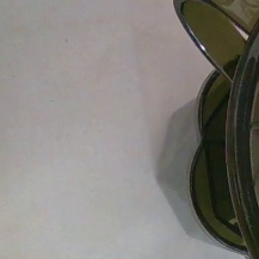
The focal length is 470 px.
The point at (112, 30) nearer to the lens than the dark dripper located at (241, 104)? No.
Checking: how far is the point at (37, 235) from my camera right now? Approximately 25.8 cm.
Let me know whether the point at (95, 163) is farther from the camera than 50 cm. No.
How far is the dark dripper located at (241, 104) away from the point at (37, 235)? Approximately 18.3 cm.
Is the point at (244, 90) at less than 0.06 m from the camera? No.
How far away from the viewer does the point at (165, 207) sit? Approximately 26.3 cm.
